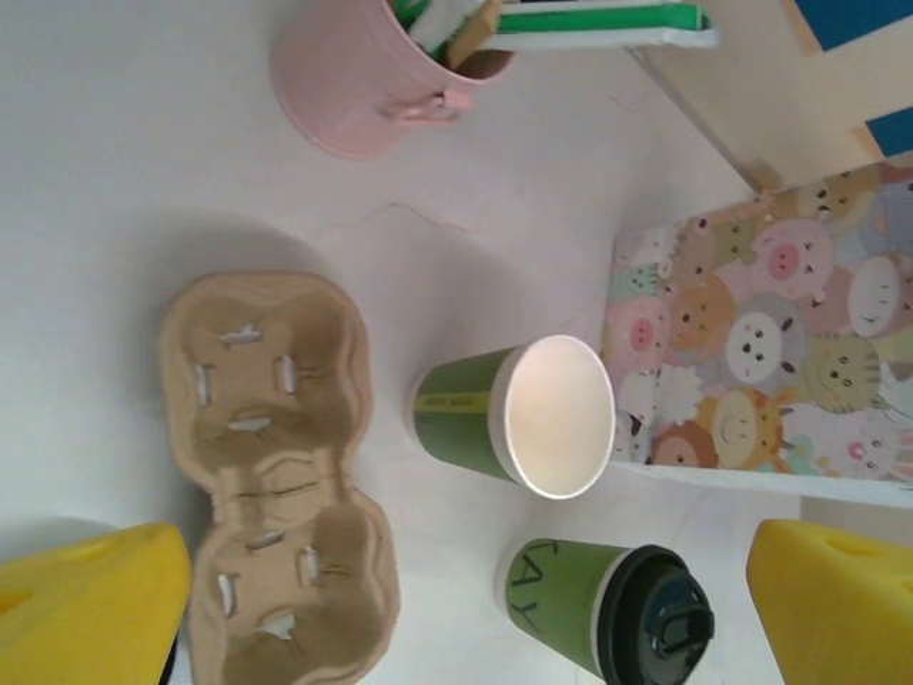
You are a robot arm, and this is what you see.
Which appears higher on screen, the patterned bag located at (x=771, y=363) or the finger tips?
the patterned bag located at (x=771, y=363)

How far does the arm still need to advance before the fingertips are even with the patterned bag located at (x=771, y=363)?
26.4 centimeters

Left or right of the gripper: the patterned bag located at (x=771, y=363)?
right

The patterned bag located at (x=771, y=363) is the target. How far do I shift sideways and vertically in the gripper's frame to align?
20.7 centimeters to the right; 10.3 centimeters down

